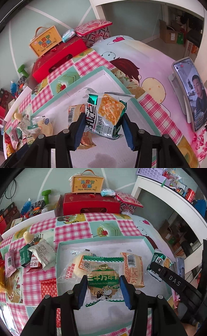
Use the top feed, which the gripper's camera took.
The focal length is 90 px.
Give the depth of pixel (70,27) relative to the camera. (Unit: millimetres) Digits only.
536
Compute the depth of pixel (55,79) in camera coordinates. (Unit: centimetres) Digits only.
29.6
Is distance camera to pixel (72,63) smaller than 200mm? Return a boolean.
False
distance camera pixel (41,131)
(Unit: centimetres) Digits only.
15.4
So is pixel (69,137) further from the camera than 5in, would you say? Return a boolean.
False
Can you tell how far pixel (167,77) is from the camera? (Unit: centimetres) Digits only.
18.7
